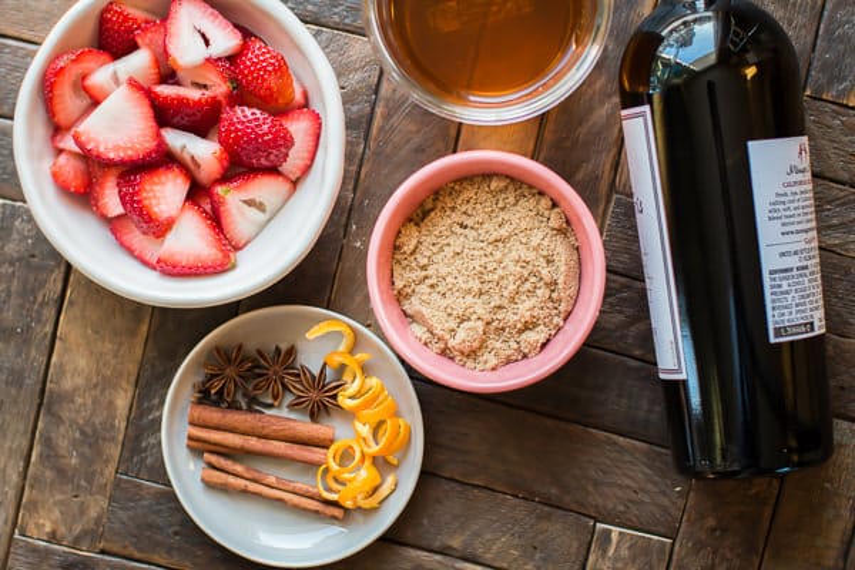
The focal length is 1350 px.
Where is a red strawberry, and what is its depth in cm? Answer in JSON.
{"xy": [121, 128], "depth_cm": 58.2}
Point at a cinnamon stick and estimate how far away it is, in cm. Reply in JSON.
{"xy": [261, 425], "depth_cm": 63.8}
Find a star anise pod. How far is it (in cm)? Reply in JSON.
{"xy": [274, 372], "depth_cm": 63.5}
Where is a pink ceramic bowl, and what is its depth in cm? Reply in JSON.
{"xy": [398, 317], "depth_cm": 60.8}
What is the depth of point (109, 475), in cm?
65.1
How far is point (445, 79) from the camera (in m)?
0.608
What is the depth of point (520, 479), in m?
0.645
